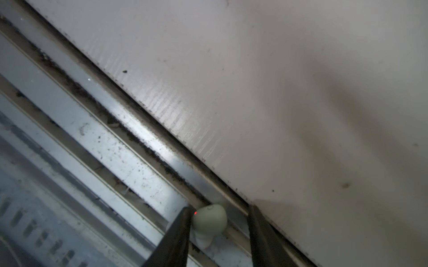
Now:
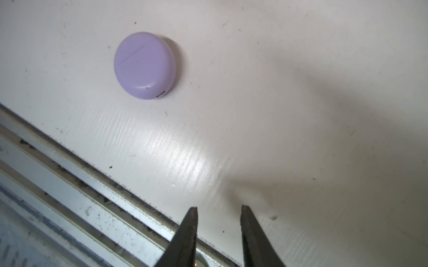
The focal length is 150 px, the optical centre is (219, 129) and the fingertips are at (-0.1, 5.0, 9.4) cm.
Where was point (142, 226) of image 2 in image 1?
[159, 166]
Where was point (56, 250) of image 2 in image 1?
[31, 173]
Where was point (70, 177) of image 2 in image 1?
[58, 77]
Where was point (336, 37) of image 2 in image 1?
out of view
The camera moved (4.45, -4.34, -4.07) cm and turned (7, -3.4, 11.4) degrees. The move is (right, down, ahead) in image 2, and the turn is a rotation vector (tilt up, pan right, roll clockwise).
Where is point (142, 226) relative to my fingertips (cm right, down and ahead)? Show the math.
Same point in image 1: (159, 166)
Lens distortion: small
Without the rotation = (159, 166) rotated by (-7, 3.4, -11.4) degrees = (177, 196)
Disparity in x = 177 - 142 = 35 px
Pixels from centre = 177 - 219 = -42 px
Depth = (focal length * move right - pixels from centre * move ahead) / disparity = (150 * 4.45 - (-42) * (-4.07)) / 35 = (667.5 - 170.94) / 35 = 496.56 / 35 = 14.2 cm
Right of the camera: about -7.3 cm
Down from the camera: about 8.7 cm
Offset = (right, down, depth) - fingertips = (-7.3, 8.7, 14.2) - (-0.1, 5.0, 9.4) = (-7.2, 3.7, 4.8) cm
Is that point where the fingertips would close? no
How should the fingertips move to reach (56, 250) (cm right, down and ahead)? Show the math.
Same point in image 1: (31, 173)
Lens distortion: small, but non-square pixels can throw off triangulation
Estimated depth: about 14.2 cm
Right of the camera: about -15.4 cm
Down from the camera: about 10.7 cm
Offset = (right, down, depth) - fingertips = (-15.4, 10.7, 14.2) - (-0.1, 5.0, 9.4) = (-15.3, 5.7, 4.8) cm
Is that point where the fingertips would close? no
